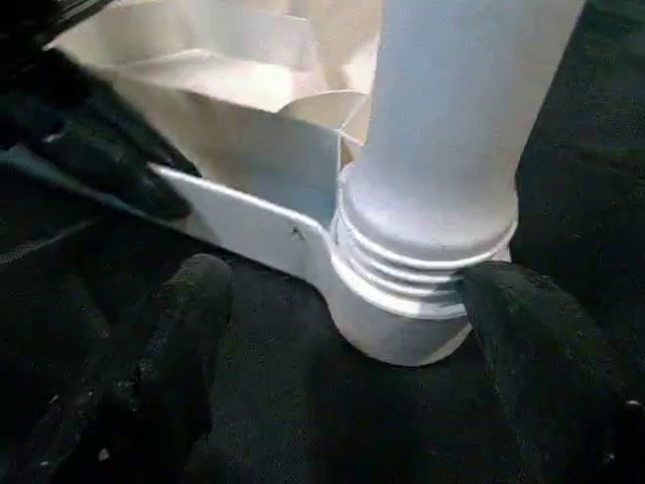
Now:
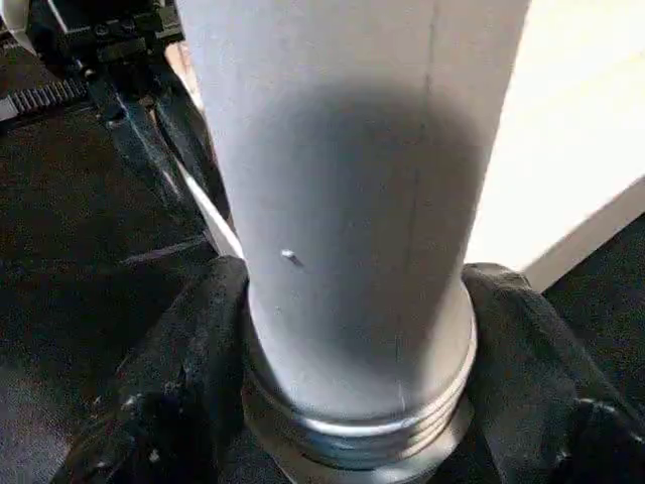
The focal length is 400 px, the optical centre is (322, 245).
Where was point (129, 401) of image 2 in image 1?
on the gripper
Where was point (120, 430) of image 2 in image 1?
on the gripper
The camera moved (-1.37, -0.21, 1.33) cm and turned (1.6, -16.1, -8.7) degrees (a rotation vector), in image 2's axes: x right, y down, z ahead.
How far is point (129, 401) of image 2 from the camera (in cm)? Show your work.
In image 1: it moves with the camera, so can't triangulate
Estimated depth ≈ 5.7 cm
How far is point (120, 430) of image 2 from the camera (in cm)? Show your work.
In image 1: it moves with the camera, so can't triangulate
Estimated depth ≈ 5.3 cm
